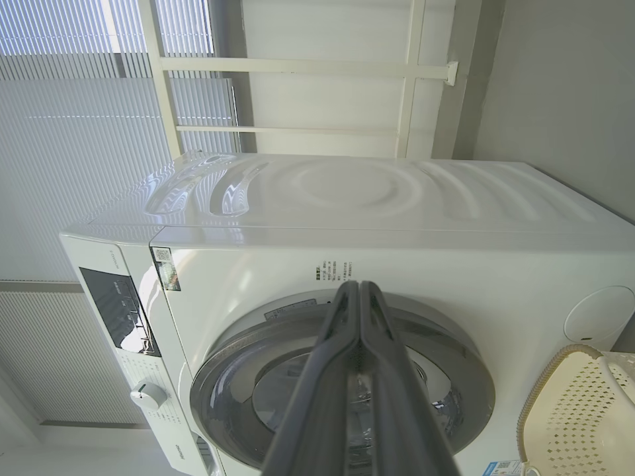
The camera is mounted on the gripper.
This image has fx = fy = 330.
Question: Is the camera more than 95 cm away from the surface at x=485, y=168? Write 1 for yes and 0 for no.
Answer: 0

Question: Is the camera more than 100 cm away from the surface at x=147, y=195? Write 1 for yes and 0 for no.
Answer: 0

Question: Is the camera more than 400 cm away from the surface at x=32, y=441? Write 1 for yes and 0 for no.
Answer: 0

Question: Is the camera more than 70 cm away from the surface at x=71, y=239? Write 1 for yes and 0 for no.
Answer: 0

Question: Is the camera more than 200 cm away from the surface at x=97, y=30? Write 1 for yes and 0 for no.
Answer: 0

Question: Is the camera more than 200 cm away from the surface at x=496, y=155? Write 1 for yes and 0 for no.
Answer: 0

